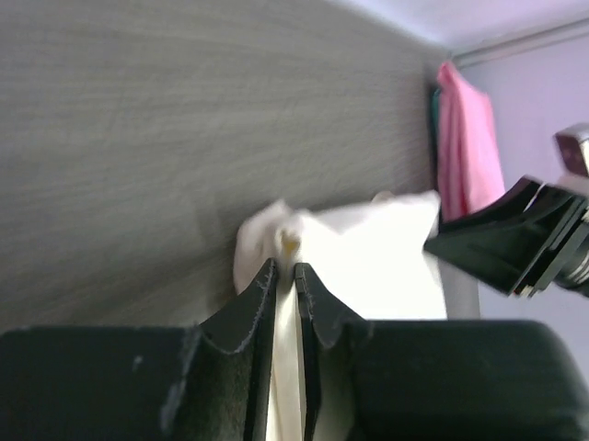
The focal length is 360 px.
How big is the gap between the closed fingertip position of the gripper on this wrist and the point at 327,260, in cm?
5.2

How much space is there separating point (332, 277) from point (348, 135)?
103 mm

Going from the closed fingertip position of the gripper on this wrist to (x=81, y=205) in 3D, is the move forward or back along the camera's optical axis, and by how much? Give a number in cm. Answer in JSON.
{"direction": "back", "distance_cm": 3.9}

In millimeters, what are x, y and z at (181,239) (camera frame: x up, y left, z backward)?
(-6, 44, -139)

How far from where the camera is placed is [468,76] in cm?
59.8

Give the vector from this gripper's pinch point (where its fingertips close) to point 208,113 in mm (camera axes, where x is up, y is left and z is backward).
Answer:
(64, 33, -2)

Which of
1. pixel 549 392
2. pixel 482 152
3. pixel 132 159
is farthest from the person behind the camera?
pixel 482 152

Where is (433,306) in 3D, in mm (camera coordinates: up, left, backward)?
(-78, -128, -335)

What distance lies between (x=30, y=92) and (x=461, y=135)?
1.310 ft

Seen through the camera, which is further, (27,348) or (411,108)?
(411,108)

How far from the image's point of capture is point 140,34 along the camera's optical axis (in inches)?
5.03

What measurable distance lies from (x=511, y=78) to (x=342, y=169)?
1.603 feet

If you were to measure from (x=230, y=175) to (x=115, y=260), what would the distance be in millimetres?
62

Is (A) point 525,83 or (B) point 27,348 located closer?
(B) point 27,348

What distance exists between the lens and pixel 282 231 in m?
0.169

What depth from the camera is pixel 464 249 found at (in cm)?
31.2

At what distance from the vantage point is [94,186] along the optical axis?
4.45 inches

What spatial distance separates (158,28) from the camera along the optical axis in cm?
13.4

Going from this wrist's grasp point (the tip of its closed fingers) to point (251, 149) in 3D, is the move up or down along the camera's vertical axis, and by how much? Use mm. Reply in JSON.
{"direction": "up", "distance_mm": 53}

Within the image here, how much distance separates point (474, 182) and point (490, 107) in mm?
258

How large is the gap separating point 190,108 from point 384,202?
0.176 meters

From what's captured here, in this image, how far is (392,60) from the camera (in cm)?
32.5

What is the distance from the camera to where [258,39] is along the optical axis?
0.586 feet

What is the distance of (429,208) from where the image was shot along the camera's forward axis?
32.2cm

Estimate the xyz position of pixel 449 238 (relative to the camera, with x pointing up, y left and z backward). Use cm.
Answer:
(-1.4, -13.5, -31.5)

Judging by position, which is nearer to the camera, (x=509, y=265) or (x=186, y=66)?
(x=186, y=66)

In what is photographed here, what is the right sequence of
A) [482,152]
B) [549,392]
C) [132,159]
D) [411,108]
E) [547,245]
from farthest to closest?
[482,152], [411,108], [547,245], [132,159], [549,392]
